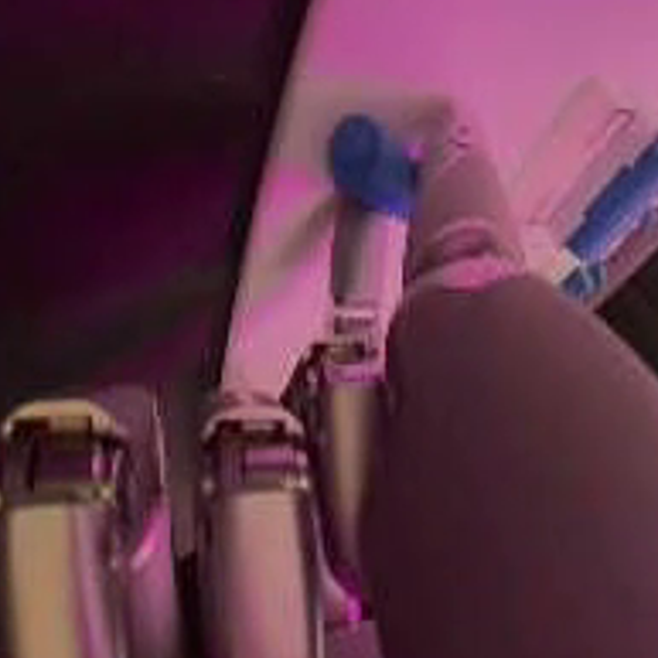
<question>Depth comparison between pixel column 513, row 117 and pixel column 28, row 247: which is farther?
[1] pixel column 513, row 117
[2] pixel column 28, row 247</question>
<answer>1</answer>
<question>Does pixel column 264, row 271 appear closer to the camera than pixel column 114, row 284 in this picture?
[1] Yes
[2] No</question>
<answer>2</answer>
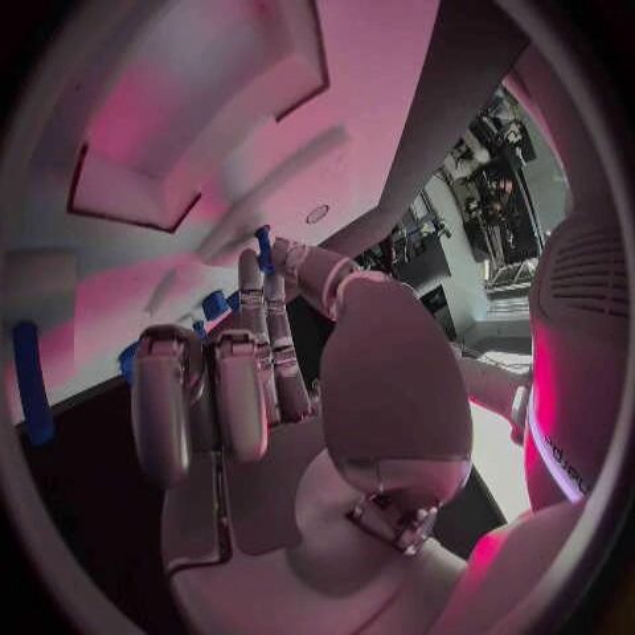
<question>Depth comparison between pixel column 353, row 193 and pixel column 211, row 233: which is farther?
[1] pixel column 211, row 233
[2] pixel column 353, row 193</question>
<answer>2</answer>
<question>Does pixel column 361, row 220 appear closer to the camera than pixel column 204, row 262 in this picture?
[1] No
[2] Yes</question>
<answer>1</answer>
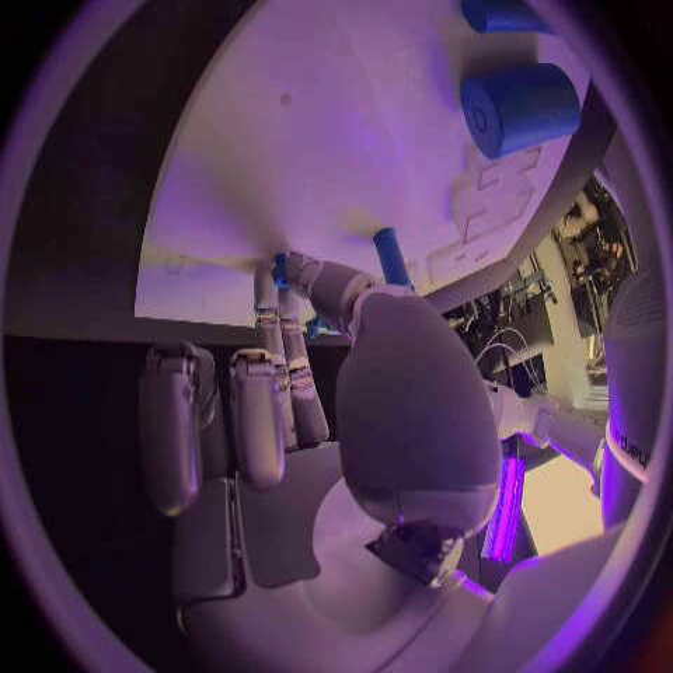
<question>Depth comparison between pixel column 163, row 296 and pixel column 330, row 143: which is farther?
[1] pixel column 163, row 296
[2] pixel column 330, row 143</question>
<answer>1</answer>
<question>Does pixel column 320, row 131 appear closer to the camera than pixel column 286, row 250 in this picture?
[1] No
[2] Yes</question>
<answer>2</answer>
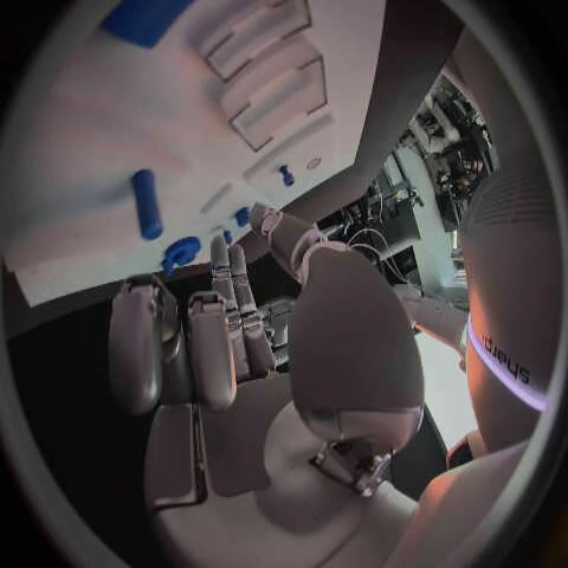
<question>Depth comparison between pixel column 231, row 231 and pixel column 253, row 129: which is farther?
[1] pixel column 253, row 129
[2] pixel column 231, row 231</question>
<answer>2</answer>
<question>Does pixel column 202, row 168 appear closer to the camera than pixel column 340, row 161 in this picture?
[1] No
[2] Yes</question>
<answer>2</answer>
